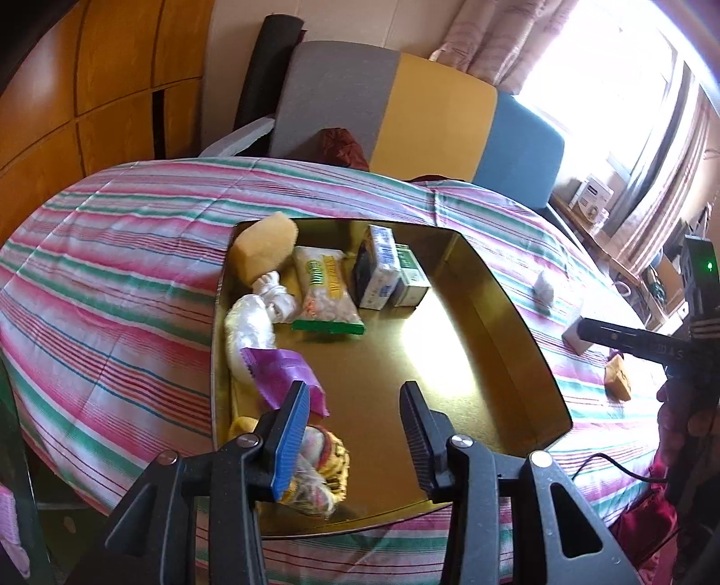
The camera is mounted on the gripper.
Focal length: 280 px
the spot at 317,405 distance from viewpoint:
19.5 centimeters
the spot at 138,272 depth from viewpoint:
25.1 centimeters
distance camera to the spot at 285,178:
43.5 centimeters
